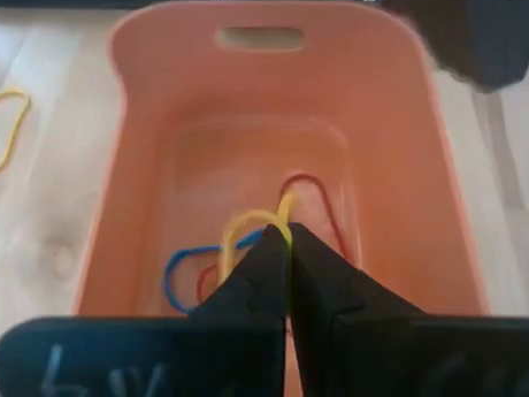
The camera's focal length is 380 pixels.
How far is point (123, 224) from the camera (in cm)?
19.0
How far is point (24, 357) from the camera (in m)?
0.03
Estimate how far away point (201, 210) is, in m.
0.21
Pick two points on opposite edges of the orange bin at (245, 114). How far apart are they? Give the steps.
Physical size ≈ 14.7 cm
Edges: (112, 158), (449, 157)
Size in pixels = sqrt((449 - 112)^2 + (158 - 157)^2) = 337 px
